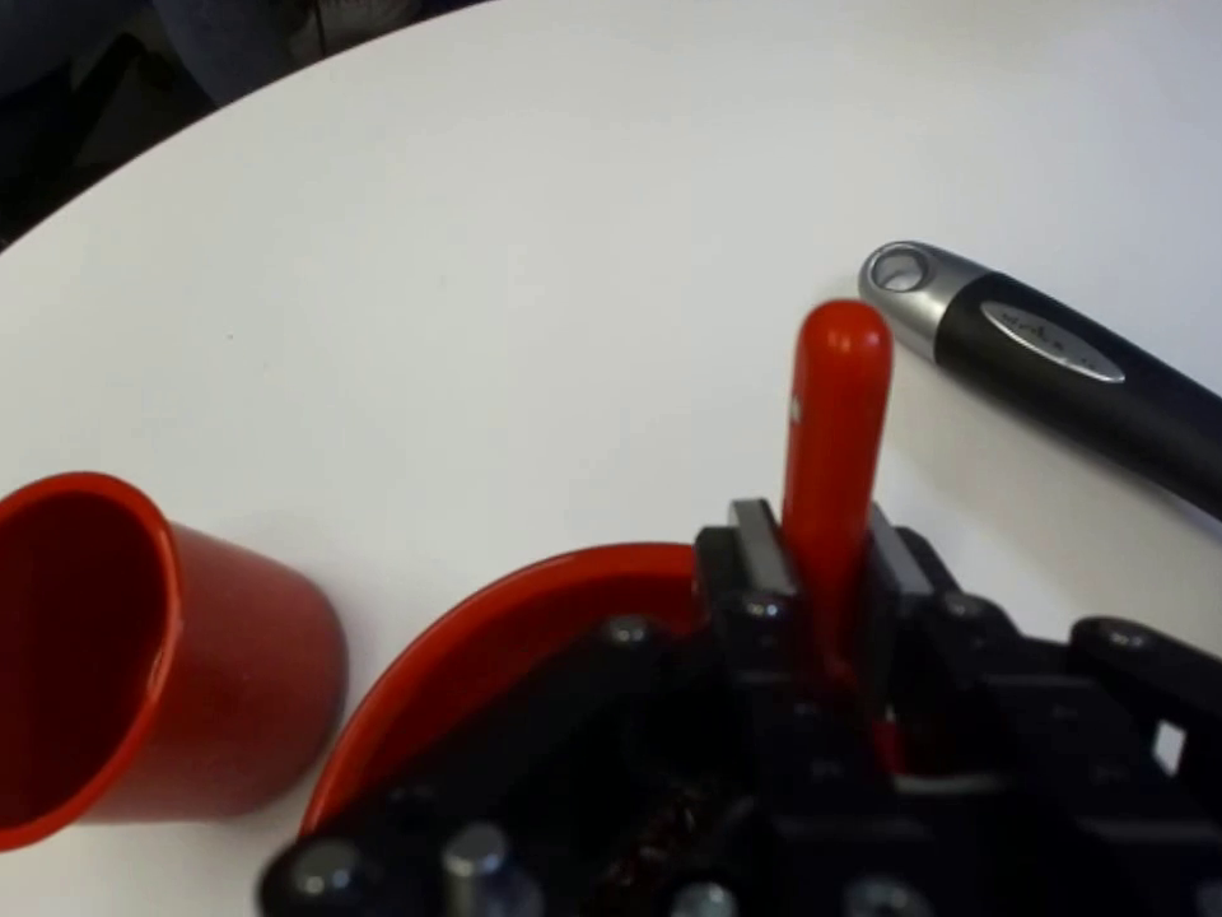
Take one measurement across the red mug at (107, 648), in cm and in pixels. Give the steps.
Actual span ≈ 8.7 cm
Endpoints: (80, 472), (134, 820)
Apparent span = √((134 - 80)² + (820 - 472)²) = 352 px
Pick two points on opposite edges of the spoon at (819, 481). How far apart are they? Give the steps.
Actual span ≈ 1.3 cm
Endpoints: (786, 478), (872, 486)
Apparent span = √((872 - 786)² + (486 - 478)²) = 86 px
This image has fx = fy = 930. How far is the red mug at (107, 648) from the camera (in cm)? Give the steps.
Depth = focal length × actual span / apparent span = 930 × 8.7 / 352 = 23.0 cm
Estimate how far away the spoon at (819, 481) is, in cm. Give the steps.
Depth = focal length × actual span / apparent span = 930 × 1.3 / 86 = 14.1 cm
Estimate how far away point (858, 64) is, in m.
0.31
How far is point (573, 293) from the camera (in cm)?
31.5
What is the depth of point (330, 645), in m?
0.28
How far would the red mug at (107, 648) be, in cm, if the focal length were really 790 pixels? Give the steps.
Depth = focal length × actual span / apparent span = 790 × 8.7 / 352 = 19.5 cm
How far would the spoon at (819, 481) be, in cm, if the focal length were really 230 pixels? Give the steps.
Depth = focal length × actual span / apparent span = 230 × 1.3 / 86 = 3.5 cm
